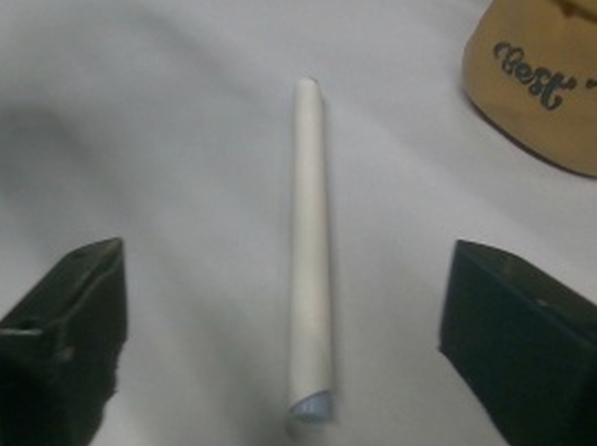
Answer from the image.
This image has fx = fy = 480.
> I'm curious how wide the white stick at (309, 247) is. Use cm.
1.3
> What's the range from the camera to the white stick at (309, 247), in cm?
16.3
